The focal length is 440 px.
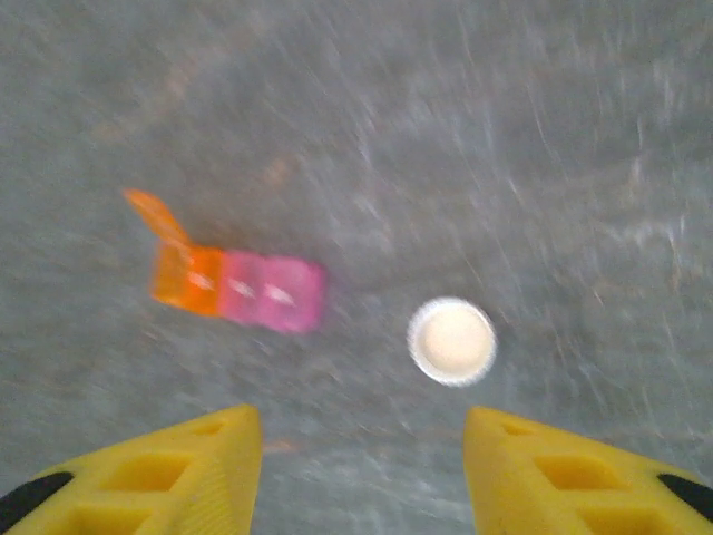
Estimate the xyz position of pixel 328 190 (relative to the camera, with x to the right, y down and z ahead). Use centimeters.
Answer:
(-2.0, -4.4, 26.0)

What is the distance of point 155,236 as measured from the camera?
313 mm

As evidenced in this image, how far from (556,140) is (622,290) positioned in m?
0.077

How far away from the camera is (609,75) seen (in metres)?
0.204

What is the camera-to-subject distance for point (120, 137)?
0.331m

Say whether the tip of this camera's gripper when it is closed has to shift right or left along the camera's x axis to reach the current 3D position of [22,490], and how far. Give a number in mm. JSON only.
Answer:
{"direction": "left", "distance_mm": 47}

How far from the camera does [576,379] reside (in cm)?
20.5

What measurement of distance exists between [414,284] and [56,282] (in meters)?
0.303

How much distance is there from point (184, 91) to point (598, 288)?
11.46 inches

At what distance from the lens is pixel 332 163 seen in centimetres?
25.9

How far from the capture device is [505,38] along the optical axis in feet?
0.732

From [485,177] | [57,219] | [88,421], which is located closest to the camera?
[485,177]

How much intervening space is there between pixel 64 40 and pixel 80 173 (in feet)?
0.385

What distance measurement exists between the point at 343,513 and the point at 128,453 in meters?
0.212

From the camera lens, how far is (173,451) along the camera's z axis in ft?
0.231

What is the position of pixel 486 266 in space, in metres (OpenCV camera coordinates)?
(0.064, 0.002, 0.223)

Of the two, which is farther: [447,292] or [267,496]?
[267,496]

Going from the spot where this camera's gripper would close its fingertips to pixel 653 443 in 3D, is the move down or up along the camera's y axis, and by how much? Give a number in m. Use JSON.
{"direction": "down", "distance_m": 0.044}

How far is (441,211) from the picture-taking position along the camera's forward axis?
0.233 meters

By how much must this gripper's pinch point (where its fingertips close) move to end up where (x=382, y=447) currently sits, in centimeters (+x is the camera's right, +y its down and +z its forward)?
(1.2, 6.6, 14.7)

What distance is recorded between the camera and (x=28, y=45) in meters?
0.380

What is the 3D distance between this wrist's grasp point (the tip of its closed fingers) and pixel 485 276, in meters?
0.147

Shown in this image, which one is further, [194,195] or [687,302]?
[194,195]

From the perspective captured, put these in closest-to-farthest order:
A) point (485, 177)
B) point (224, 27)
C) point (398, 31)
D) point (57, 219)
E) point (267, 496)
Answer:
point (485, 177) < point (398, 31) < point (267, 496) < point (224, 27) < point (57, 219)

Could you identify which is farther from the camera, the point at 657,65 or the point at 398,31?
the point at 398,31

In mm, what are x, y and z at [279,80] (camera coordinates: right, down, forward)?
(-52, -117, 276)

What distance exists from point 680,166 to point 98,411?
0.400 metres
